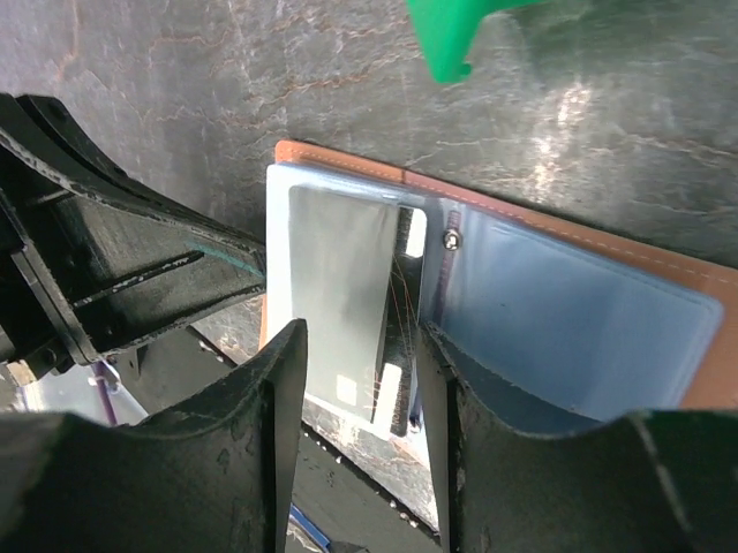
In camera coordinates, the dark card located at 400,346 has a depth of 6.0 inches.
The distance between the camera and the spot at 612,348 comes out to 4.6 inches.
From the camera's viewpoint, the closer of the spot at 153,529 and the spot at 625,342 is the spot at 153,529.
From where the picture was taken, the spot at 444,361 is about 4.2 inches away.
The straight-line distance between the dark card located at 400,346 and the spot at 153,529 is 4.4 inches.
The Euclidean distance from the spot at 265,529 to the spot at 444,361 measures 2.0 inches.
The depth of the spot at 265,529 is 3.2 inches.
